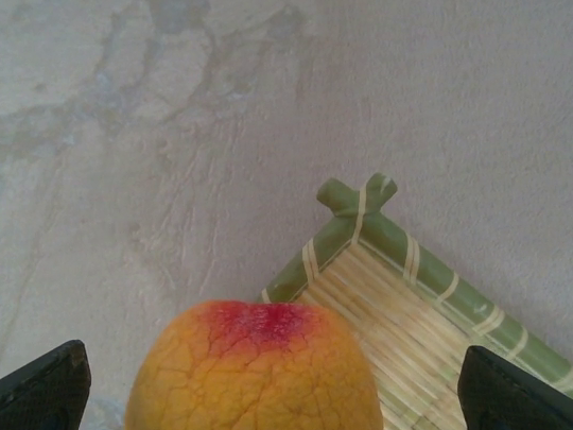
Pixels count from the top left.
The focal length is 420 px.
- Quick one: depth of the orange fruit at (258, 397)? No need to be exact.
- That's 3 inches.
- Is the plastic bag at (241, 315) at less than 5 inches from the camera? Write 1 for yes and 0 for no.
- No plastic bag in view, so I can't say.
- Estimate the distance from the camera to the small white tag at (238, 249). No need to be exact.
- I can't see the small white tag here.
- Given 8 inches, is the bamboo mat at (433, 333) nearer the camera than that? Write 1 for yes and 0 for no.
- 1
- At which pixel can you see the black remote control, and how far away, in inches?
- I can't see the black remote control here.
